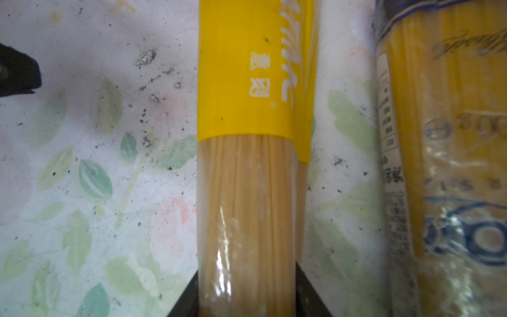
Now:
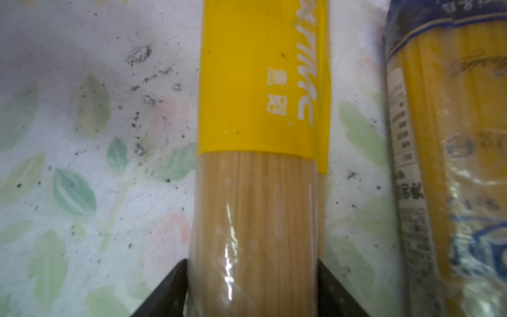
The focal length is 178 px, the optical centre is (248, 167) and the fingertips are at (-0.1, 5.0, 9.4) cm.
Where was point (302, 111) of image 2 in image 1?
[285, 93]
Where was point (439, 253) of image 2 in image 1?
[414, 234]
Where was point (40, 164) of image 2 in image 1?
[69, 156]
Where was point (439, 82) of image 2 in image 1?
[420, 66]
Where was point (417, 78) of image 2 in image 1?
[400, 63]
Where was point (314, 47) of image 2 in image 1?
[298, 35]
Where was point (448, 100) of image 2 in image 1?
[428, 83]
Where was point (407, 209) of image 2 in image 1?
[389, 193]
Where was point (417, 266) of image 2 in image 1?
[396, 247]
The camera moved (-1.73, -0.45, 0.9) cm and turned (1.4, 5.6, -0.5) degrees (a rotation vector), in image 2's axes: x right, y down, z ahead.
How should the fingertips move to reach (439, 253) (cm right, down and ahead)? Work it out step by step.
In image 1: (414, 234)
Lens distortion: small
With the camera's turn undone = (414, 234) rotated by (-1.4, -5.6, 0.5) degrees = (385, 235)
Shift in x = 385 - 439 = -54 px
Pixels from centre = 385 - 248 = 137 px
Depth = (focal length * move right - pixels from centre * move ahead) / shift = (178 * (-1.73) - 137 * 0.9) / (-54) = (-307.94 - 123.3) / (-54) = -431.24 / (-54) = 8.0 cm
Right of the camera: about 8.6 cm
Down from the camera: about 3.6 cm
Offset = (right, down, depth) - fingertips = (8.6, 3.6, 8.0) - (-0.1, 5.0, 9.4) = (8.7, -1.4, -1.4) cm
Between the fingers? no
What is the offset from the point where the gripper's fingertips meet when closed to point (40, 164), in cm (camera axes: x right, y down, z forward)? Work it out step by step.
In image 1: (69, 156)
Lens distortion: small
With the camera's turn undone = (69, 156) rotated by (-1.4, -5.6, 0.5) degrees = (30, 158)
Shift in x = 30 - 40 = -10 px
Pixels from centre = 30 - 248 = -218 px
Depth = (focal length * move right - pixels from centre * move ahead) / shift = (178 * (-1.73) - (-218) * 0.9) / (-10) = (-307.94 - (-196.2)) / (-10) = -111.74 / (-10) = 11.2 cm
Right of the camera = (x - centre x) * depth / focal length = (40 - 248) * 11.2 / 178 = -13.1 cm
Down from the camera = (y - centre y) * depth / focal length = (164 - 167) * 11.2 / 178 = -0.2 cm
Offset = (right, down, depth) - fingertips = (-13.1, -0.2, 11.2) - (-0.1, 5.0, 9.4) = (-13.0, -5.2, 1.8) cm
Between the fingers? no
